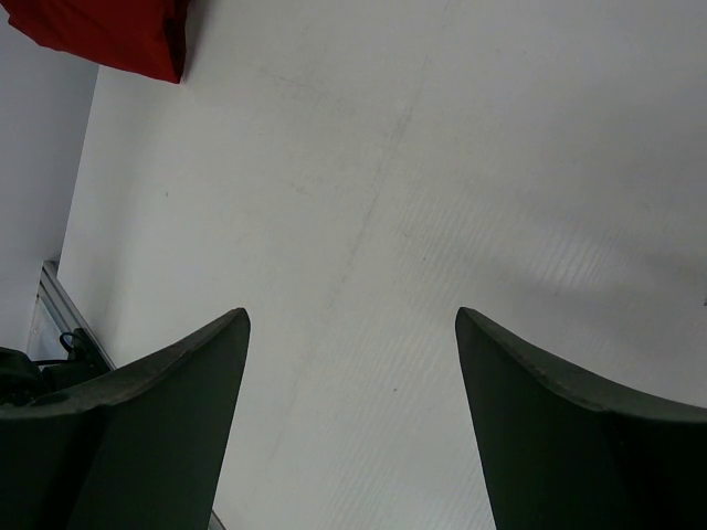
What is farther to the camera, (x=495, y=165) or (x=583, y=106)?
(x=495, y=165)

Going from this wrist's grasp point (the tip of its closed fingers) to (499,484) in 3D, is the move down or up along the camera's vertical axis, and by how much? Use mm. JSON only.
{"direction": "down", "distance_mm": 36}

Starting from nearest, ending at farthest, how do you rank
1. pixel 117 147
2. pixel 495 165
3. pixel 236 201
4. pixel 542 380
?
pixel 542 380 → pixel 495 165 → pixel 236 201 → pixel 117 147

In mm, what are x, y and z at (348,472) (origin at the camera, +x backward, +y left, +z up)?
(-351, 5, -164)

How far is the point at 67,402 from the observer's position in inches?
2.83

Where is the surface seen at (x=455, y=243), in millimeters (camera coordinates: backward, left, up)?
(-297, -70, 19)

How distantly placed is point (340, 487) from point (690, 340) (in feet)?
0.888

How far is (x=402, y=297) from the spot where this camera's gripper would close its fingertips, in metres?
0.177

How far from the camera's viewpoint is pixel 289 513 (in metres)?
0.393

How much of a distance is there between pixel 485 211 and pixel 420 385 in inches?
5.17

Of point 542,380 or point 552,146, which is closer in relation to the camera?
point 542,380

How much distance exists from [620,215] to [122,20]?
0.510 m

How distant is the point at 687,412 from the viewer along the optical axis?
6.7 centimetres

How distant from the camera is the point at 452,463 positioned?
0.295 metres

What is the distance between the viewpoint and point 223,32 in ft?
1.539

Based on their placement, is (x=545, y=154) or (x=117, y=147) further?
(x=117, y=147)

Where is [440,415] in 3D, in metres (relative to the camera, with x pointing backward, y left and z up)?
(-0.301, -0.060, -0.101)

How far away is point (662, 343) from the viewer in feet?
0.734

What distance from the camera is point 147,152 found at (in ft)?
1.866

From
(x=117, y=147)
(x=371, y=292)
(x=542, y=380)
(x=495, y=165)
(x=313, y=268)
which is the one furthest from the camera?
(x=117, y=147)

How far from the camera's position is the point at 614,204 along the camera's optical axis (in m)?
0.238

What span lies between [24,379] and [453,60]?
2.011ft

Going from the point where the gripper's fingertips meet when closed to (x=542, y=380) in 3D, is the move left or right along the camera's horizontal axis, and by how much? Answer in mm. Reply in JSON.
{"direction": "right", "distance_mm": 39}

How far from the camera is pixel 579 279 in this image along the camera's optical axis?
24.9 cm

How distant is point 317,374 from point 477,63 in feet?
0.890

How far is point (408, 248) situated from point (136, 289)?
16.68 inches

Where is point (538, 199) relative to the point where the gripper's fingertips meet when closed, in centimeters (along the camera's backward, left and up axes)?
(-11.4, -11.4, 6.2)
